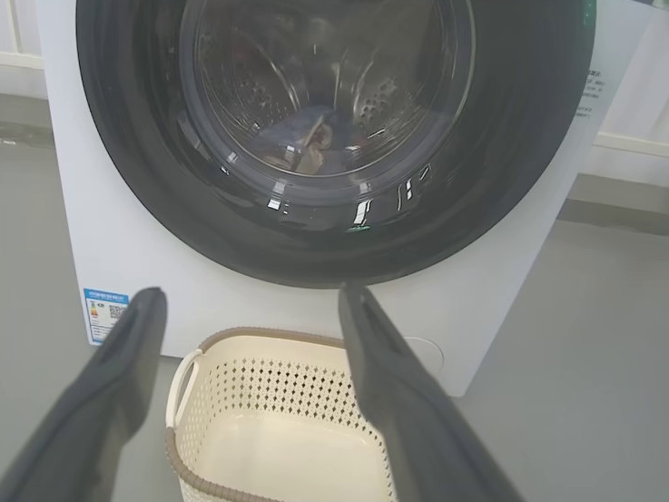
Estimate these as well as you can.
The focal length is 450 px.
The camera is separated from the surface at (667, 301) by 114 centimeters.
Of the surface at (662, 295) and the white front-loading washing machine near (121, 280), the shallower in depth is the white front-loading washing machine near (121, 280).
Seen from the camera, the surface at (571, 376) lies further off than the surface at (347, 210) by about 32 centimeters.
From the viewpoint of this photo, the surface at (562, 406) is 79 centimeters away.
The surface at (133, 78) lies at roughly 43 centimeters from the camera.
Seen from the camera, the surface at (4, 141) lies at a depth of 129 centimeters.
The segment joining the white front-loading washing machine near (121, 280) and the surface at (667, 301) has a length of 121 centimeters.
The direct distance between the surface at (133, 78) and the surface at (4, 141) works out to 123 centimeters.
